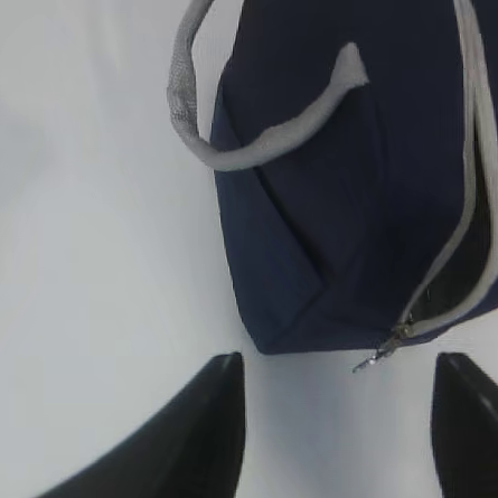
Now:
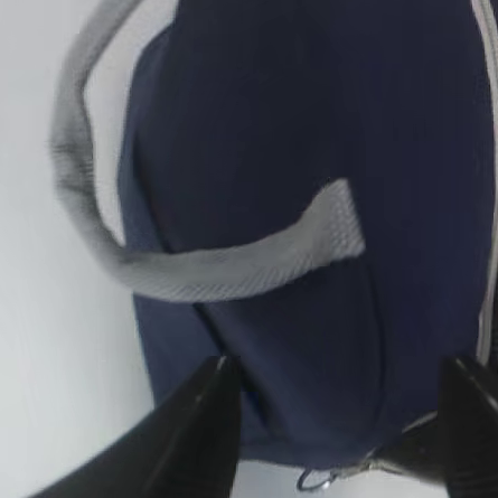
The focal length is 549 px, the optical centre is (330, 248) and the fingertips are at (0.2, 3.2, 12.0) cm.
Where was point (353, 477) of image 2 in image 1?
[392, 354]
